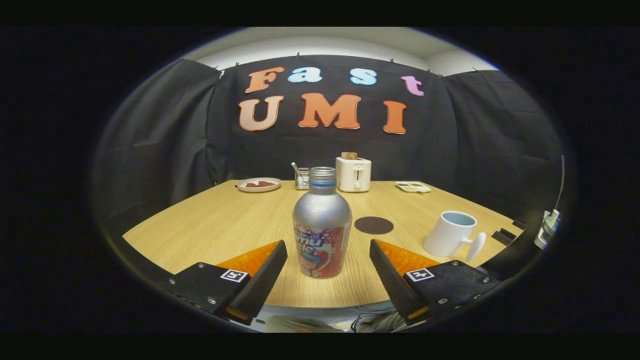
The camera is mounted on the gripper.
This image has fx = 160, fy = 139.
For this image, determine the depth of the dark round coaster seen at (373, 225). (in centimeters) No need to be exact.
The dark round coaster seen at (373, 225) sits about 35 centimeters away.
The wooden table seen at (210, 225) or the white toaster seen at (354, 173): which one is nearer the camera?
Going with the wooden table.
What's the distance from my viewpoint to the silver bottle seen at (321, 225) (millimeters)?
It's about 160 millimeters away.
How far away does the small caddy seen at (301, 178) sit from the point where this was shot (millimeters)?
Its depth is about 650 millimeters.
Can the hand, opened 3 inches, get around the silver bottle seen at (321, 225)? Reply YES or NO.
YES
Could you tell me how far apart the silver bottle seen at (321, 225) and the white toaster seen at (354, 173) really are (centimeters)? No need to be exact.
~48 centimeters
